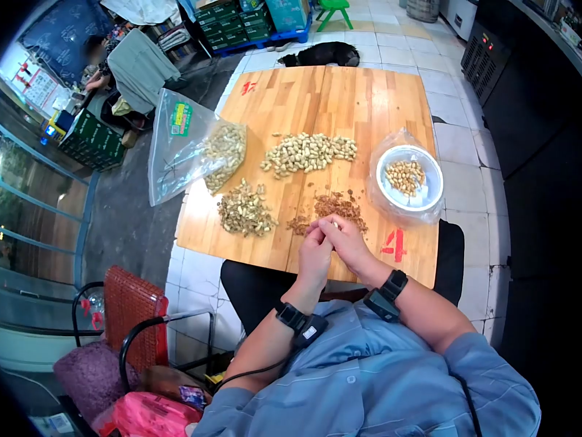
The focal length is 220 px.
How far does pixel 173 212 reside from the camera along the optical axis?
1.452m

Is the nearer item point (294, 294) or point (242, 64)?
point (294, 294)

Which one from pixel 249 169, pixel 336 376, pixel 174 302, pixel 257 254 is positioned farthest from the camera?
pixel 174 302

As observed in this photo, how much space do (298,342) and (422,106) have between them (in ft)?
2.728

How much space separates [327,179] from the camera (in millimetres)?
618

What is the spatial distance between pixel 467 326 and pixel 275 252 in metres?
0.490

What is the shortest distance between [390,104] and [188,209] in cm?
79.7

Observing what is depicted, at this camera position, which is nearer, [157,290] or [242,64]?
[157,290]

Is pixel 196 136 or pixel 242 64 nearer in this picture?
pixel 196 136

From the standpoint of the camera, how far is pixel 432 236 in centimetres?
50.9

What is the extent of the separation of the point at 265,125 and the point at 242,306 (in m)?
0.595

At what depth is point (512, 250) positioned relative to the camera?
2.444 ft

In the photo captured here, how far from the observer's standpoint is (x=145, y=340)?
0.761 m

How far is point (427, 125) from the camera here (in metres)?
0.604

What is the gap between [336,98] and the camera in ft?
2.292

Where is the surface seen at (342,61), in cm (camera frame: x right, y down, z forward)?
(40.9, -132.4, 150.3)

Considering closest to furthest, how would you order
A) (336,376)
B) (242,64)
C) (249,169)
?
1. (336,376)
2. (249,169)
3. (242,64)

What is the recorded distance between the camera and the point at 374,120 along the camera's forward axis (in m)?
0.644

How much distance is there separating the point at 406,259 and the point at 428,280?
8.5 centimetres

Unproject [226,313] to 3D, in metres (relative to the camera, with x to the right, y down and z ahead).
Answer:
(-0.384, 0.555, 1.192)

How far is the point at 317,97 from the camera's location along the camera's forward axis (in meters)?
0.719

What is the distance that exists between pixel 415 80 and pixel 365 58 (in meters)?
1.232

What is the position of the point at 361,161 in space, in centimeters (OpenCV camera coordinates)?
(20.2, -16.3, 60.8)
